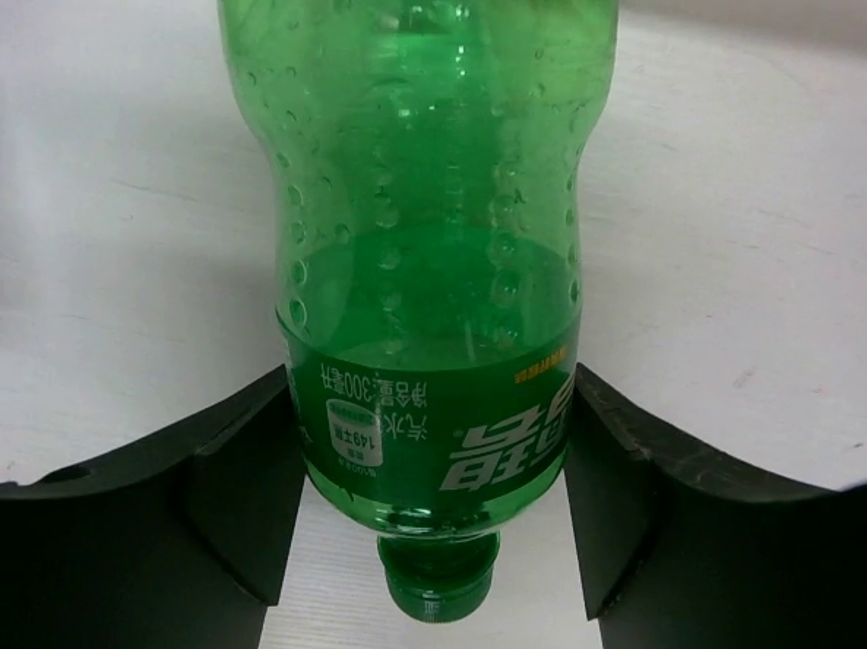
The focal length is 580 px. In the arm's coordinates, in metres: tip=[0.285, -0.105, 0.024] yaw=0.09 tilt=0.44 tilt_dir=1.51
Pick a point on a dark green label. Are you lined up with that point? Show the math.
Dark green label: pixel (430, 440)
Spot straight below the gripper: (436, 372)
Error right in the picture ≈ -0.003 m
Error up in the picture ≈ 0.015 m (measured in the arm's xy plane; from this camera angle, the point appears below the landing spot)
Picture right, in the arm's axes = (cos(yaw), sin(yaw)) = (cos(0.09), sin(0.09)) = (0.996, 0.090)
Picture up, in the arm's axes = (-sin(yaw), cos(yaw)) = (-0.090, 0.996)
Move = error right × picture right + error up × picture up = -0.003 × (0.996, 0.090) + 0.015 × (-0.090, 0.996) = (-0.004, 0.015) m
New position = tip + move = (0.285, -0.105) + (-0.004, 0.015) = (0.281, -0.090) m
Length of the move = √((-0.004)² + 0.015²) = 0.016 m
Lined up (within 0.02 m)? 0.016 < 0.02, so yes
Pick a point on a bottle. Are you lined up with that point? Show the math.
Bottle: pixel (420, 91)
Spot straight below the gripper: (436, 372)
Error right in the picture ≈ -0.003 m
Error up in the picture ≈ 0.072 m
Picture right, in the arm's axes = (cos(yaw), sin(yaw)) = (cos(0.09), sin(0.09)) = (0.996, 0.090)
Picture up, in the arm's axes = (-sin(yaw), cos(yaw)) = (-0.090, 0.996)
Move = error right × picture right + error up × picture up = -0.003 × (0.996, 0.090) + 0.072 × (-0.090, 0.996) = (-0.009, 0.071) m
New position = tip + move = (0.285, -0.105) + (-0.009, 0.071) = (0.276, -0.034) m
Length of the move = √((-0.009)² + 0.071²) = 0.072 m
Lined up (within 0.02 m)? 0.072 ≥ 0.02, so no
